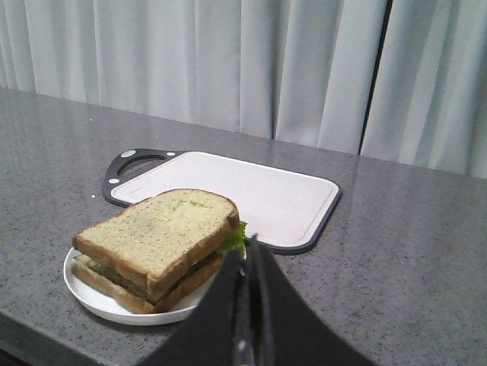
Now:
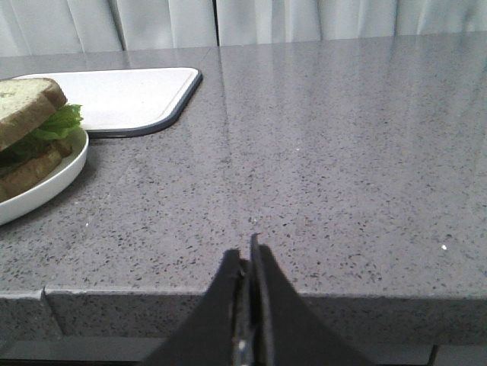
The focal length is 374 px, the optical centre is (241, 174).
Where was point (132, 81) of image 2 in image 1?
[279, 183]
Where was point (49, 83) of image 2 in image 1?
[231, 207]
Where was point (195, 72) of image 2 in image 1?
[336, 188]
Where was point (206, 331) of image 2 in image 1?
on the gripper
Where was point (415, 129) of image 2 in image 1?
out of view
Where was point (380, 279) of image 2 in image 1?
out of view
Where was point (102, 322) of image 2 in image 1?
out of view
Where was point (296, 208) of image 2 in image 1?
out of view
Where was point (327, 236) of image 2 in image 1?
out of view
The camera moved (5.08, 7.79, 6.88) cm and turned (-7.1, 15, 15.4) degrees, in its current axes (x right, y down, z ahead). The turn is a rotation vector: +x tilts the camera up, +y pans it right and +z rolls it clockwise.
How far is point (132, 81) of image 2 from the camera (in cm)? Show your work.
In image 1: (279, 183)
Lens distortion: small
Corrected for the turn = (279, 183) rotated by (7.1, -15, -15.4) degrees = (176, 139)
Shift in y = 139 - 81 = 58 px
Pixels from centre = 139 - 174 = -35 px
Depth = (focal length × move down - pixels from centre × move ahead) / shift = (374 × 7.79 - (-35) × 6.88) / 58 = (2913.46 - (-240.8)) / 58 = 3154.26 / 58 = 54.4 cm
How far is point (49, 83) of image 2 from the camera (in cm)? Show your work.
In image 1: (231, 207)
Lens distortion: small
Corrected for the turn = (231, 207) rotated by (7.1, -15, -15.4) degrees = (135, 176)
Shift in y = 176 - 83 = 93 px
Pixels from centre = 176 - 174 = 2 px
Depth = (focal length × move down - pixels from centre × move ahead) / shift = (374 × 7.79 - 2 × 6.88) / 93 = (2913.46 - 13.76) / 93 = 2899.7 / 93 = 31.2 cm
